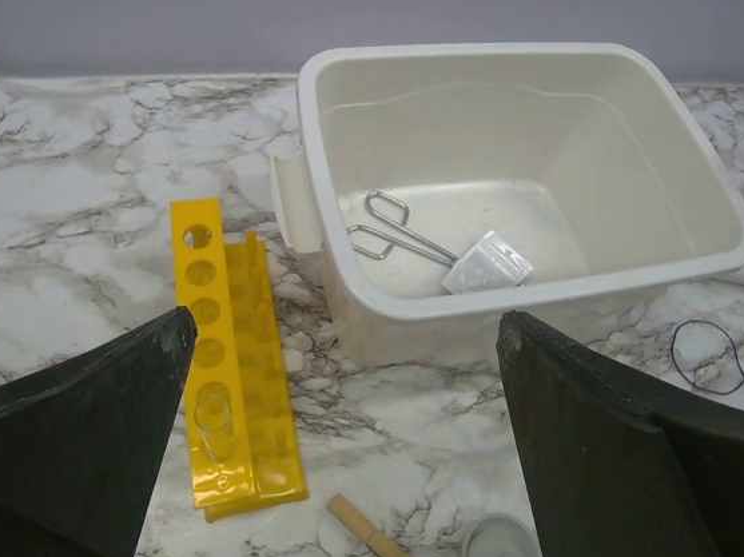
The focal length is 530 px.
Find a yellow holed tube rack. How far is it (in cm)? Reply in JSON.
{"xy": [242, 440], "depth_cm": 34.4}
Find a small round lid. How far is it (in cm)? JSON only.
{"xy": [497, 545], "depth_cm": 40.4}
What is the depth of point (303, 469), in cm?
42.5
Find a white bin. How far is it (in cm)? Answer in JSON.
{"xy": [563, 146], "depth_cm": 55.5}
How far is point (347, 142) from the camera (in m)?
0.48
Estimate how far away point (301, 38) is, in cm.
59.4
